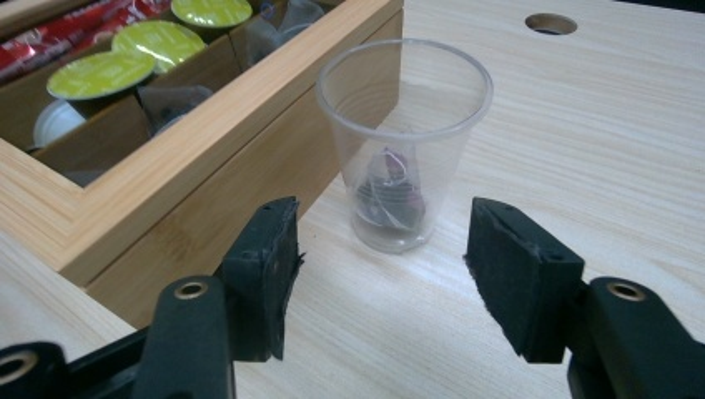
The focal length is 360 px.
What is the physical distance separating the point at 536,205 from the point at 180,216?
0.196 metres

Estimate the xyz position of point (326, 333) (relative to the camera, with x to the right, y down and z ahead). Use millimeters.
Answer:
(-12, 66, 176)

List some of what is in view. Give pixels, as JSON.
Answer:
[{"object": "clear cup", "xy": [403, 142]}]

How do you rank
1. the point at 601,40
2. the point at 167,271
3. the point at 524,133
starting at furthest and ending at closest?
the point at 601,40, the point at 524,133, the point at 167,271

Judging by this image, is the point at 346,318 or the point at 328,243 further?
the point at 328,243

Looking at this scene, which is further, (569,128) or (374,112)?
(569,128)

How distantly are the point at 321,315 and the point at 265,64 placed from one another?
0.127 metres

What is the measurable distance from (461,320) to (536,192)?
0.102m

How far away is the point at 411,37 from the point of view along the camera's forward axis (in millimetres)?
362

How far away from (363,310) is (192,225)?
9.2 centimetres

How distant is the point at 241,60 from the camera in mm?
234

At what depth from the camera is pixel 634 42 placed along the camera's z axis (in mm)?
338

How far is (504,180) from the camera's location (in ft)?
0.767

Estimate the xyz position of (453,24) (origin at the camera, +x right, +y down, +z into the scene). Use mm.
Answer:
(106, -184, 378)

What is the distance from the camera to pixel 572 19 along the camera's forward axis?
1.226 feet

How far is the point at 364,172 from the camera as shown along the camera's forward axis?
0.490 ft

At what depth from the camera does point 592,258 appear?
0.640ft

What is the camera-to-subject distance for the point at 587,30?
14.07 inches
